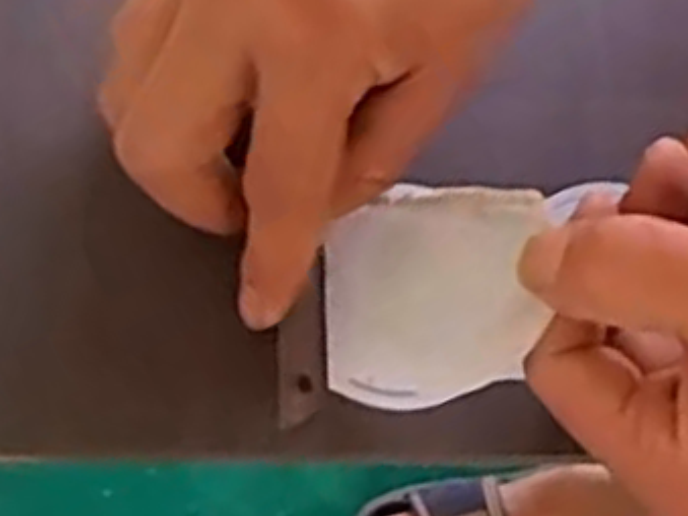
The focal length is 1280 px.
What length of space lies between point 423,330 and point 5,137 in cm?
13.1

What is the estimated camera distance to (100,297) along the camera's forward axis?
36.2 cm

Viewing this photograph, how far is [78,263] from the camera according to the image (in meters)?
0.363

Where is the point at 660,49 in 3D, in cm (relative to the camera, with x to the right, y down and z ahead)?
(9.2, -6.0, 38.5)

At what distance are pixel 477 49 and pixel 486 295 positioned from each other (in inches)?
2.49

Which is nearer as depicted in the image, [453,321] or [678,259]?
[678,259]

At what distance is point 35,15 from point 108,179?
52 mm

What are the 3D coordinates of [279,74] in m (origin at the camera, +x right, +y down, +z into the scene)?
(-0.015, -0.042, 0.297)

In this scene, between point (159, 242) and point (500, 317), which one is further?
point (159, 242)

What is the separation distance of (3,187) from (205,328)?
0.070 meters

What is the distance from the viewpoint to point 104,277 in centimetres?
36.4

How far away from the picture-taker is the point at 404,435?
1.180 feet

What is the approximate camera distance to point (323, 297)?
0.360m

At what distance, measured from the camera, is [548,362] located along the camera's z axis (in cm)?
32.2

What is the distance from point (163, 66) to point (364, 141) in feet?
0.178

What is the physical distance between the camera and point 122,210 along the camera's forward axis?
0.372m

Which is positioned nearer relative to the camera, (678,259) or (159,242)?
(678,259)

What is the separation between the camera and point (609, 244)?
1.008 feet

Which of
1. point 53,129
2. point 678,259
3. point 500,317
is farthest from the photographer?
point 53,129

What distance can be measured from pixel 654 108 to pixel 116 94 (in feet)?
0.517

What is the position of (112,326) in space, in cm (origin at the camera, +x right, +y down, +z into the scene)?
(-6.5, 1.9, 36.0)

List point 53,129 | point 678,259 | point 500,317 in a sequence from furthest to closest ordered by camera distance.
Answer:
point 53,129 → point 500,317 → point 678,259

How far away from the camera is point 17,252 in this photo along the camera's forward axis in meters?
0.359
